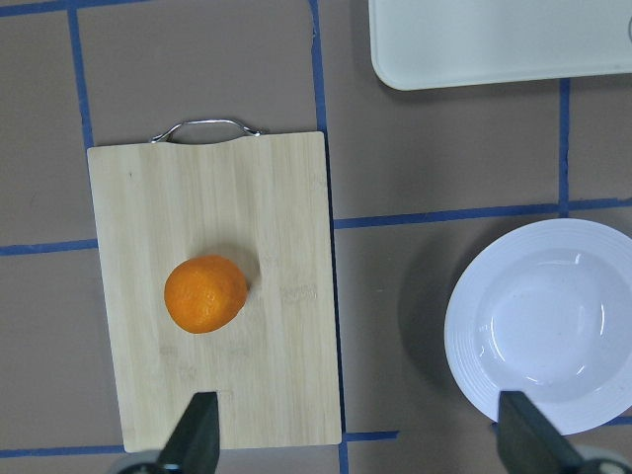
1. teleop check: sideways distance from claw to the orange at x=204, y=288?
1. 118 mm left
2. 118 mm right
1
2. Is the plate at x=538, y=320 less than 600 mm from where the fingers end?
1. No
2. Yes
2
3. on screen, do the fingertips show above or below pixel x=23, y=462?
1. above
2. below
1
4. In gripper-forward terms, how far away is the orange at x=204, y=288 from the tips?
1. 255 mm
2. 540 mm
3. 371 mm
1
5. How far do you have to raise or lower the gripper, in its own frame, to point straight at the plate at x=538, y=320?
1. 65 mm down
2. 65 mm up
1
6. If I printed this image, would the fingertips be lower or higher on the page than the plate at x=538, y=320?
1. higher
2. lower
2
